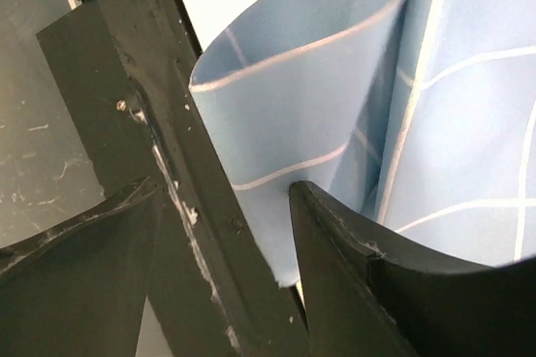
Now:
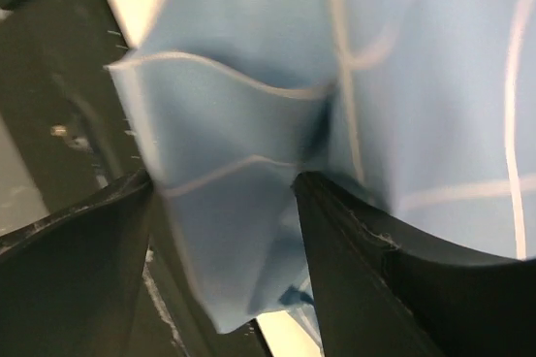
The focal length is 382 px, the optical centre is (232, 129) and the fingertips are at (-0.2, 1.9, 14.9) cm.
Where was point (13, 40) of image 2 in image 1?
[83, 27]
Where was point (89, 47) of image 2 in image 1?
[157, 33]
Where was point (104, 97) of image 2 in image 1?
[166, 76]
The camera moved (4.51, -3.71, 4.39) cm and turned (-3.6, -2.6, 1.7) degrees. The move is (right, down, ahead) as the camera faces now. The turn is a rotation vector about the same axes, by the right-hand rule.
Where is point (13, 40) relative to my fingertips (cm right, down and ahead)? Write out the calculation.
Same point in image 1: (83, 27)
Lens distortion: small
Without the rotation = (83, 27) rotated by (3.6, 2.6, -1.7) degrees = (97, 7)
Parallax in x = 97 - 13 = 84 px
Pixels from centre = 97 - 232 = -135 px
Depth = (focal length × move right - pixels from centre × move ahead) / parallax = (382 × 4.51 - (-135) × 4.39) / 84 = (1722.82 - (-592.65)) / 84 = 2315.47 / 84 = 27.6 cm
Right of the camera ≈ -16.1 cm
Down from the camera ≈ -6.5 cm
Offset = (right, down, depth) - fingertips = (-16.1, -6.5, 27.6) - (-0.2, 1.9, 14.9) = (-15.9, -8.4, 12.7) cm
Would the fingertips close on that exact spot? no
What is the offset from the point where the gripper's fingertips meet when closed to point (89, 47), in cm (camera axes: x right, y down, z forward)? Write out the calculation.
Same point in image 1: (157, 33)
Lens distortion: small
Without the rotation = (157, 33) rotated by (3.6, 2.6, -1.7) degrees = (171, 10)
Parallax in x = 171 - 89 = 82 px
Pixels from centre = 171 - 232 = -61 px
Depth = (focal length × move right - pixels from centre × move ahead) / parallax = (382 × 4.51 - (-61) × 4.39) / 82 = (1722.82 - (-267.79)) / 82 = 1990.61 / 82 = 24.3 cm
Right of the camera = (x - centre x) × depth / focal length = (89 - 232) × 24.3 / 382 = -9.1 cm
Down from the camera = (y - centre y) × depth / focal length = (47 - 129) × 24.3 / 382 = -5.2 cm
Offset = (right, down, depth) - fingertips = (-9.1, -5.2, 24.3) - (-0.2, 1.9, 14.9) = (-8.9, -7.1, 9.4) cm
Would the fingertips close on that exact spot? no
